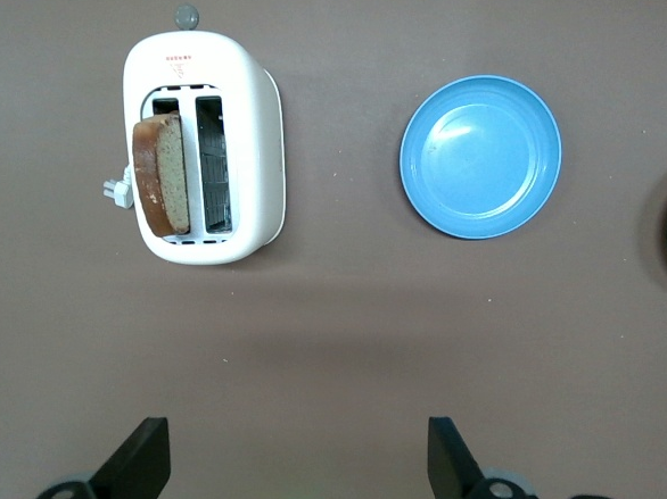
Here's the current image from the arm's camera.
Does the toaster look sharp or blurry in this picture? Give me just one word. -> Sharp
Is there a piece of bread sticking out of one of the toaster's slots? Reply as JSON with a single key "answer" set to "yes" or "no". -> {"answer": "yes"}
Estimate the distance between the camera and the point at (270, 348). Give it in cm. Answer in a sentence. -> I'd estimate 62 cm.
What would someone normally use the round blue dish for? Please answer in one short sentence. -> It is normally used for serving or holding food.
